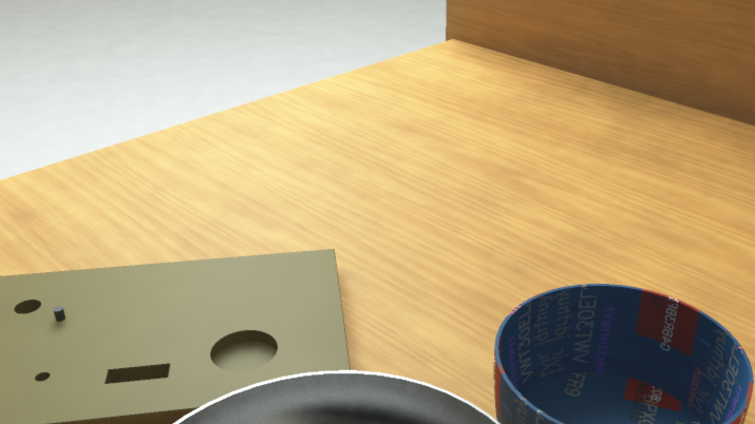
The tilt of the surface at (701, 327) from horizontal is 89 deg.
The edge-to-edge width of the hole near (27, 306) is 0.6 inches.
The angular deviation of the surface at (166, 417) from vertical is 2 deg.
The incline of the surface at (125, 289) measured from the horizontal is 0 deg.
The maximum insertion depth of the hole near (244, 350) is 0.3 inches.
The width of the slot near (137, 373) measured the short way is 0.5 inches.
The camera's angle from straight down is 61 deg.
